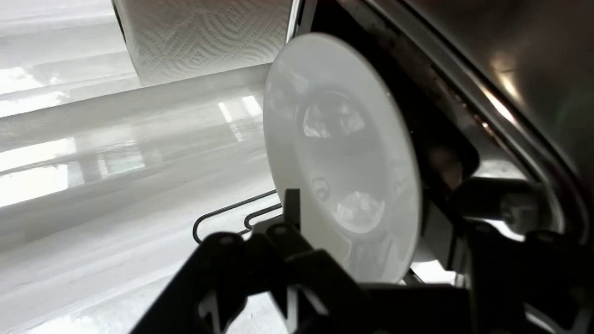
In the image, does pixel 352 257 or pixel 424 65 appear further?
pixel 352 257

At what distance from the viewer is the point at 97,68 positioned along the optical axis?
79.1cm

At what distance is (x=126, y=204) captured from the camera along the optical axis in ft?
2.05

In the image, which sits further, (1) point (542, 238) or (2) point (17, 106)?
(2) point (17, 106)

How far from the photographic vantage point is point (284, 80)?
23.5cm

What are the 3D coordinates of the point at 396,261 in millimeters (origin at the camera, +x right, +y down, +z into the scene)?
(51, 49, 179)

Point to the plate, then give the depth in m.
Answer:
(343, 153), 0.217 m

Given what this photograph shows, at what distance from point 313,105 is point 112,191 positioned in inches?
21.44

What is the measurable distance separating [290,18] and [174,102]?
56.7 cm

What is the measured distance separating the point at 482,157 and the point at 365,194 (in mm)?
78

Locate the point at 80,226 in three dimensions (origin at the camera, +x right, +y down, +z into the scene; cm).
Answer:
(-38.2, 10.1, 59.7)

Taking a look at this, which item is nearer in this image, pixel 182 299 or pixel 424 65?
pixel 182 299

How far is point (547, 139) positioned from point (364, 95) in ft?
0.26

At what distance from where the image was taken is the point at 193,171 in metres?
0.68

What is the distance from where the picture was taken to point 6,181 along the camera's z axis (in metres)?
0.60

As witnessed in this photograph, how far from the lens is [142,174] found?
2.148 ft

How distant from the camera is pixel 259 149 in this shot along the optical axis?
73.6cm

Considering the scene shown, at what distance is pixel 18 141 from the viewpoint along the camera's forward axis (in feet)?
2.04
